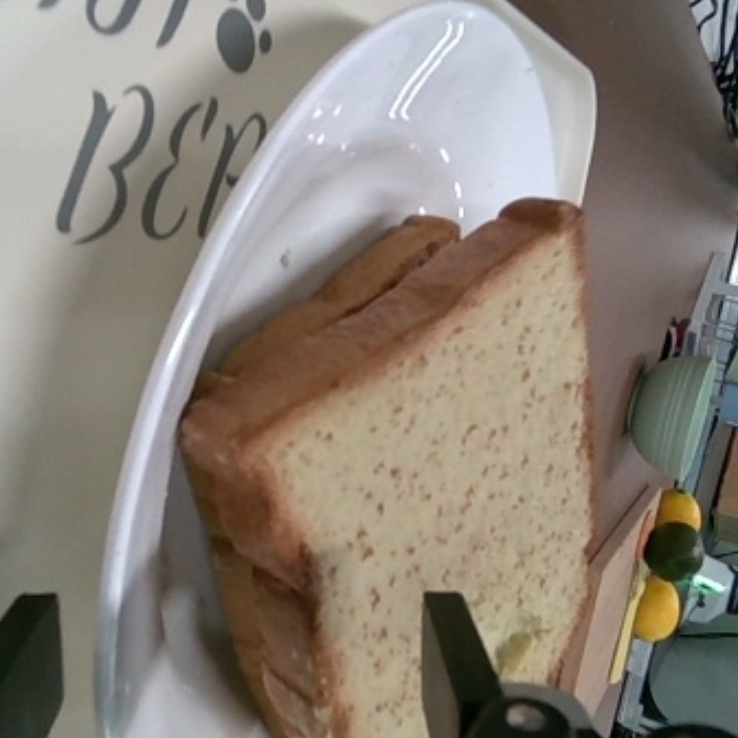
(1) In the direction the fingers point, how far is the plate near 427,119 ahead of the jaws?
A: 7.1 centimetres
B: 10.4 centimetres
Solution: A
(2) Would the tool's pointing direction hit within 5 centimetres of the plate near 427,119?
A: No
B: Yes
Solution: A
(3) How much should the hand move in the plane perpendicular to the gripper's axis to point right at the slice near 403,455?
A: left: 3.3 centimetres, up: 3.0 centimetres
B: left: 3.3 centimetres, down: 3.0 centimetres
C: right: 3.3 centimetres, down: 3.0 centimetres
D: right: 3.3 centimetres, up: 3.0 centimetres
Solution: D
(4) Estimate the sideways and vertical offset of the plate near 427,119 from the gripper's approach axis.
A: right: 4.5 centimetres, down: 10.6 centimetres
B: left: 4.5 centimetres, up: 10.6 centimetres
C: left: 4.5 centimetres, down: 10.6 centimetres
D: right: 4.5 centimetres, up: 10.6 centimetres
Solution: D
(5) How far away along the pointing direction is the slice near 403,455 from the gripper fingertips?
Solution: 1.6 centimetres
